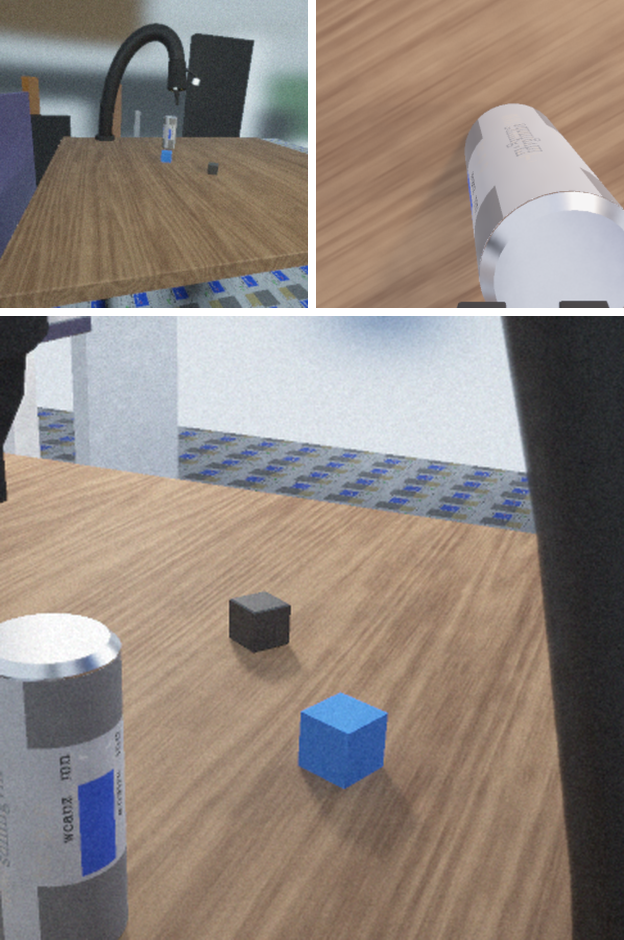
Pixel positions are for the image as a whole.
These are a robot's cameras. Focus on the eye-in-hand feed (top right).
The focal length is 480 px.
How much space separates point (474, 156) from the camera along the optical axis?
22.1cm

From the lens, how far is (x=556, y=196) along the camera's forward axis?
140 mm

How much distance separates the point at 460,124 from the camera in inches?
10.51

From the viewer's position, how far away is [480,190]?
0.181m

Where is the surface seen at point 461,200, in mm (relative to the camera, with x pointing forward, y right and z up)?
(281, -5, -27)

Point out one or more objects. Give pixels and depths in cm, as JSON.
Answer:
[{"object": "can", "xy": [544, 223], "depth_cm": 13.9}]

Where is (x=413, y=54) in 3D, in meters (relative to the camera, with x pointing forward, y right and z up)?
(0.254, -0.029, 0.052)

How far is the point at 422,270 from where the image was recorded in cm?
29.4

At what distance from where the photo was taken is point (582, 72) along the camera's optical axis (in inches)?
10.26

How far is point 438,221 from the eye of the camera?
284mm

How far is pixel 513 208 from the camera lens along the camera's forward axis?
14.3 cm
